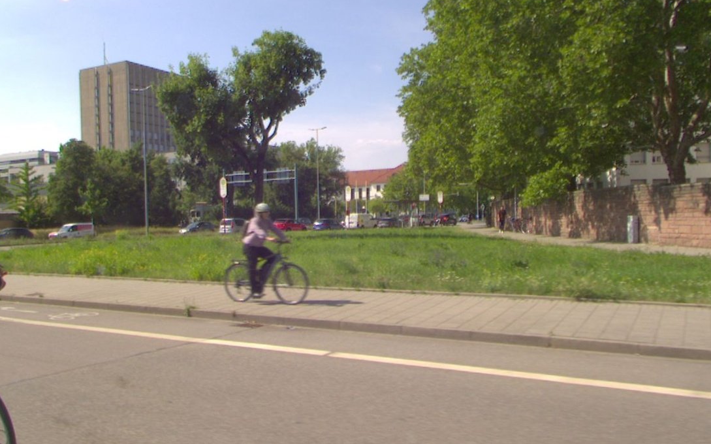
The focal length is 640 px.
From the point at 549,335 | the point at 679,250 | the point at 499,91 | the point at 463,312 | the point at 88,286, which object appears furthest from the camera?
the point at 499,91

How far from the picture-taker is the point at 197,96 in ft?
108

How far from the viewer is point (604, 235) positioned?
102ft

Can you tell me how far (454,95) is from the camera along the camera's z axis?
4132 cm

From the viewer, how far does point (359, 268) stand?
54.9 ft

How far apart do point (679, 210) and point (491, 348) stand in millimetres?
19997

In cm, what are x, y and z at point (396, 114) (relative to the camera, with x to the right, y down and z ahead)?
(288, -754, 4726)

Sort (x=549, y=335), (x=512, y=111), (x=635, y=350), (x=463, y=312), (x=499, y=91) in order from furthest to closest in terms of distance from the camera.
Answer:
1. (x=512, y=111)
2. (x=499, y=91)
3. (x=463, y=312)
4. (x=549, y=335)
5. (x=635, y=350)

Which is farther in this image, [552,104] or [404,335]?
[552,104]

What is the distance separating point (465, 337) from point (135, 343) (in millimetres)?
4416

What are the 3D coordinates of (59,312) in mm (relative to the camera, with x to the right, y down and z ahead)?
(-5448, 1603, 11322)

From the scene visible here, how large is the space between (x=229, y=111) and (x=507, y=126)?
13.7m

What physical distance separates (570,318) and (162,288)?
8490 millimetres

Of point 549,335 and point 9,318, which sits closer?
point 9,318

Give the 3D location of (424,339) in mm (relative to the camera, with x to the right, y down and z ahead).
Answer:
(915, 1545, 8850)

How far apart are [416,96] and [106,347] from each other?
3410 cm

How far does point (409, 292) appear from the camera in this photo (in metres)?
12.3

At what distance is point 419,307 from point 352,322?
160 centimetres

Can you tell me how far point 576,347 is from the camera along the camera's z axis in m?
8.15

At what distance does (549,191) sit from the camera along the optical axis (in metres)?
35.0

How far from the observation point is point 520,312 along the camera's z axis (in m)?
10.1

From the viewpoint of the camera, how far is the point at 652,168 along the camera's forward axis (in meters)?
68.1

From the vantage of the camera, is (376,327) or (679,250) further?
(679,250)
